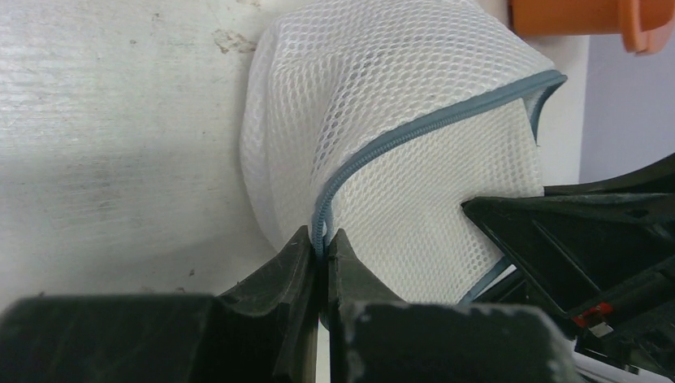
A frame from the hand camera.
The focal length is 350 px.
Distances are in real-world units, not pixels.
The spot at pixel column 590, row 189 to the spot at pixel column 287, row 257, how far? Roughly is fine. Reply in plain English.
I get 193 mm.

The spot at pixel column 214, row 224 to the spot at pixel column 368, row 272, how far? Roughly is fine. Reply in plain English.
I get 103 mm.

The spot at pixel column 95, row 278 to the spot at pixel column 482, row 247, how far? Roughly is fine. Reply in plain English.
I get 198 mm.

